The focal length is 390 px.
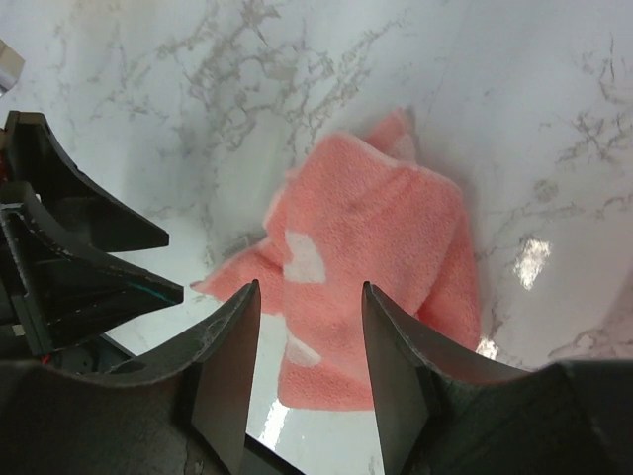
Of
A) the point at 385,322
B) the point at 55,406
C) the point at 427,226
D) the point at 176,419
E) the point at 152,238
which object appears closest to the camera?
the point at 55,406

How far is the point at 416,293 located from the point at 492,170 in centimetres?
9.0

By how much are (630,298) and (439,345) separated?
0.199 m

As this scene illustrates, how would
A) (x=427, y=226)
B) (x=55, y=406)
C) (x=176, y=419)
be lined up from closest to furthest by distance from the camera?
(x=55, y=406)
(x=176, y=419)
(x=427, y=226)

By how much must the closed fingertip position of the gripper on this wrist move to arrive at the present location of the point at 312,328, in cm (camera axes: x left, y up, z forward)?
(0.0, -3.8, 10.5)

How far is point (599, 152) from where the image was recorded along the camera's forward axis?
0.697 feet

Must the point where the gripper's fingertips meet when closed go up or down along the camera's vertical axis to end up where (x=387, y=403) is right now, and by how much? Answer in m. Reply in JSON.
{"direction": "down", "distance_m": 0.022}

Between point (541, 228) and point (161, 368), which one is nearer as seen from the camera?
point (161, 368)

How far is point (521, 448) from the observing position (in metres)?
0.042

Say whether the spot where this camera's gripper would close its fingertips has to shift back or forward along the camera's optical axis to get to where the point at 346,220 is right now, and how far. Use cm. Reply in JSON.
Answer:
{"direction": "forward", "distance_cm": 7.3}

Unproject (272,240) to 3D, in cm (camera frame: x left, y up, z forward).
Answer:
(2.9, -0.2, 26.9)

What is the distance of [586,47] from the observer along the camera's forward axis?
208mm

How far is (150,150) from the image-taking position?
0.345 meters

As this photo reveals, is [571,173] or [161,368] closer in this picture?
[161,368]

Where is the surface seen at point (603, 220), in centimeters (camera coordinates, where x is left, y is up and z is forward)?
(-16.3, 1.0, 21.6)

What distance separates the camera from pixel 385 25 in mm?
249

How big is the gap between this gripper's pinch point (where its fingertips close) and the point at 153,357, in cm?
7.6

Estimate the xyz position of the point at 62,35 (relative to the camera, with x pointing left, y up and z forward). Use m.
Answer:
(0.243, 0.196, 0.369)

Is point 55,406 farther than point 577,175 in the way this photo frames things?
No

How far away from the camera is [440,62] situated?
23.9 cm

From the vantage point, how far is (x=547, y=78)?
0.713 feet

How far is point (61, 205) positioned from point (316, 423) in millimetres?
250

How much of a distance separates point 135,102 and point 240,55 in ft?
0.380

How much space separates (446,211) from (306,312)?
108 millimetres

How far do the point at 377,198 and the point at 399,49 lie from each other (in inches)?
4.08

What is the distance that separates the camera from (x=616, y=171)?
21.1 cm

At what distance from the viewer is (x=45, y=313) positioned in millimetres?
208
